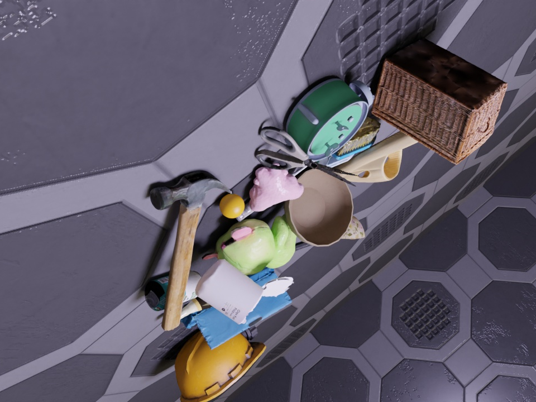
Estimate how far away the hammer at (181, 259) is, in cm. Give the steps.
Edge pixels: (218, 180), (162, 328)
True size parallel to the image plane ≈ 24.8 cm
Apparent size = √((218 − 162)² + (328 − 180)²) = 158 px
Focal length ≈ 510 px
Depth = focal length × true size / apparent size = 510 × 24.8 / 158 = 80.1 cm
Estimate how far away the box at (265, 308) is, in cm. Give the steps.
Edge pixels: (187, 328), (277, 274)
True size parallel to the image plane ≈ 24.3 cm
Apparent size = √((277 − 187)² + (328 − 274)²) = 105 px
Depth = focal length × true size / apparent size = 510 × 24.3 / 105 = 118.0 cm
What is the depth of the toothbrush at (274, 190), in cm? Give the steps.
Edge pixels: (238, 217), (303, 192)
True size parallel to the image plane ≈ 12.5 cm
Apparent size = √((303 − 238)² + (217 − 192)²) = 70 px
Depth = focal length × true size / apparent size = 510 × 12.5 / 70 = 91.1 cm
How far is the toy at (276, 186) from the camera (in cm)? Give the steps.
Edge pixels: (250, 189), (304, 189)
True size parallel to the image plane ≈ 9.1 cm
Apparent size = 304 − 250 = 54 px
Depth = focal length × true size / apparent size = 510 × 9.1 / 54 = 85.9 cm
